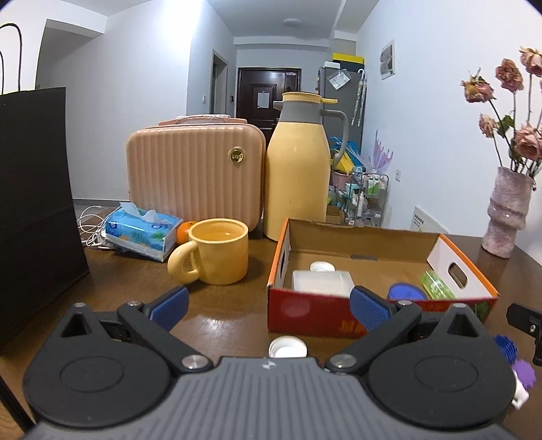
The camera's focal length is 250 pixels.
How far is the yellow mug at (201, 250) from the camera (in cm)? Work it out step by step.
Physical span ≈ 11.4 cm
Endpoints: (173, 250), (248, 252)
Span in the image = √((248 − 173)² + (252 − 250)²) = 75 px
Depth = focal length × physical span ÷ span in the image = 250 × 11.4 ÷ 75 = 38.0 cm
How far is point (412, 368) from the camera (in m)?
0.05
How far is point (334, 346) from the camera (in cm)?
27.2
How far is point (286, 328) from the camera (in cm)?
28.6
